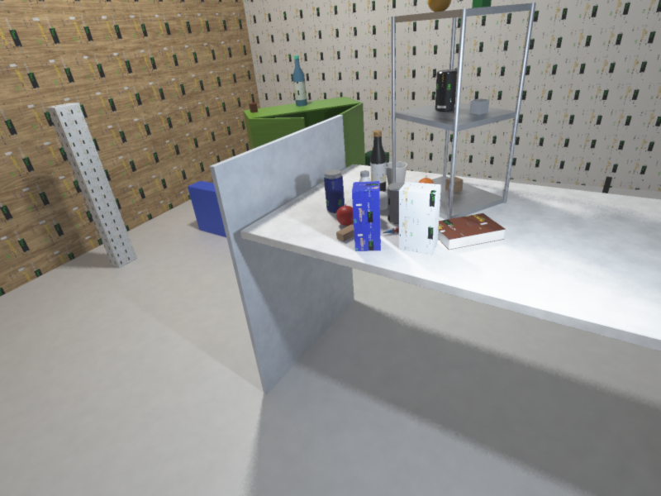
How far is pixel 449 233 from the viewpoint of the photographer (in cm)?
113.8

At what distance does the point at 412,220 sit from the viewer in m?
1.08

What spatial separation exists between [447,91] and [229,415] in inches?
60.06

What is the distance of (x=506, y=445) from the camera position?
4.827ft

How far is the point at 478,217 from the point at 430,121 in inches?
13.00

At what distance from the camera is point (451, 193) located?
122.2 centimetres

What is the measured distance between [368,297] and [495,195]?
1.12 m

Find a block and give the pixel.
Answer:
(345, 233)

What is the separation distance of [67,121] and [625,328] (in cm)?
288.9

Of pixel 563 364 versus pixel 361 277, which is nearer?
pixel 563 364

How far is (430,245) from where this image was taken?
1.10m

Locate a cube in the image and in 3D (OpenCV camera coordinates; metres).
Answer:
(479,106), at (0.460, -0.437, 1.213)

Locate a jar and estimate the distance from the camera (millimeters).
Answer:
[334, 190], 1360 millimeters

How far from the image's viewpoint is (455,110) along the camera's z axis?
1.10 m

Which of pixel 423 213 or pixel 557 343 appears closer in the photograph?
pixel 423 213

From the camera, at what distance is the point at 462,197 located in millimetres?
1391

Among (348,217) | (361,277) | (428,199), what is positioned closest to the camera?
(428,199)

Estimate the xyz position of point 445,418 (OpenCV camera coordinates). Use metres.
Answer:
(0.465, 0.689, 1.589)

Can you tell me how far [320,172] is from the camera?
5.760ft

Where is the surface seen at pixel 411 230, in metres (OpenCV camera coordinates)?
(0.225, -0.050, 1.101)

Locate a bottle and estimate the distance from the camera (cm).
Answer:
(378, 162), 148.2 cm
